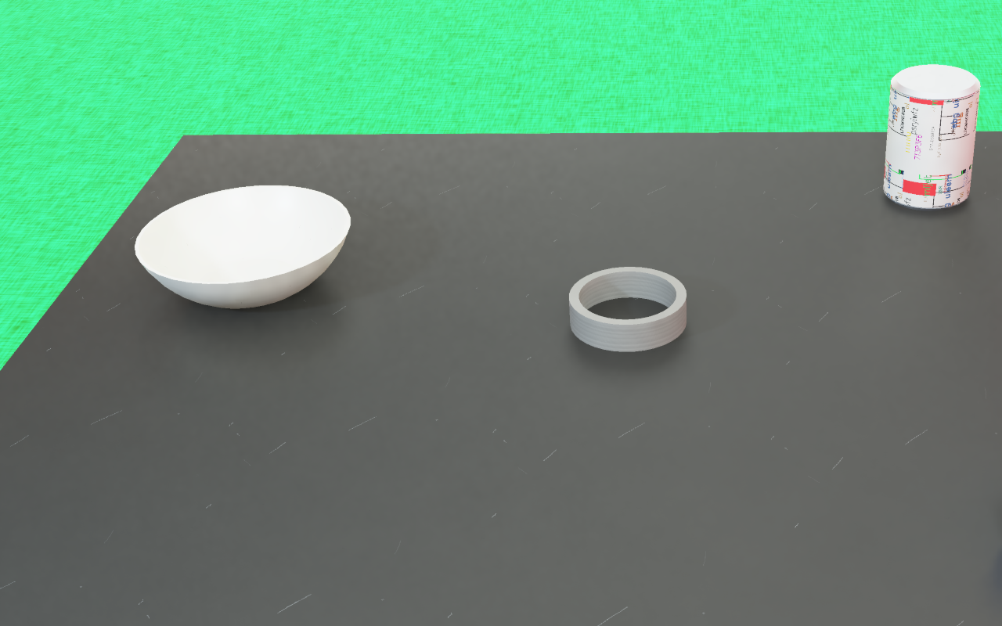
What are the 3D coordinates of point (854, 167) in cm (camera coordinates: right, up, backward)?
(32.9, 13.5, -140.4)

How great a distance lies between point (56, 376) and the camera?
1.170 metres

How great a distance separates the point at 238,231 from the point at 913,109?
591 mm

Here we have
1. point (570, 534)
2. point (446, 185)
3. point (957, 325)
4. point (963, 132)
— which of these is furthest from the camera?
point (446, 185)

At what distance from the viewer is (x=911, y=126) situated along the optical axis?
4.213 feet

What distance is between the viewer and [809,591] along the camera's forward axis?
2.958 feet

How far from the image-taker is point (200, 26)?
172.34 inches

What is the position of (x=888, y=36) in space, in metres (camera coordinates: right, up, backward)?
(1.016, 0.726, -3.958)

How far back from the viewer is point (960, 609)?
88.0cm

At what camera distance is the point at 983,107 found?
351.8 centimetres

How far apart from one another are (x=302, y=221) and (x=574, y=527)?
46.9 cm

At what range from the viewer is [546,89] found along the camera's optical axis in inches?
149.12

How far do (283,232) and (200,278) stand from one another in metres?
0.086

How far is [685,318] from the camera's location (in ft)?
3.839

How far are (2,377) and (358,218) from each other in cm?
35.6

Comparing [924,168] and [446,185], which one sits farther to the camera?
[446,185]

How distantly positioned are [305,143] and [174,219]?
26.2 centimetres

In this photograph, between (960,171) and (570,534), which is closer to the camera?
(570,534)

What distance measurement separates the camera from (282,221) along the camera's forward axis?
4.356 feet

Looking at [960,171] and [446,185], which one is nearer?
[960,171]

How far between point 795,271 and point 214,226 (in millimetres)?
503

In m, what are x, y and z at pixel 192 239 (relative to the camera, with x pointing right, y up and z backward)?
(-0.268, 0.064, -1.310)

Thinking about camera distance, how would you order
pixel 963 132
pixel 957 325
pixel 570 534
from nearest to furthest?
pixel 570 534 < pixel 957 325 < pixel 963 132
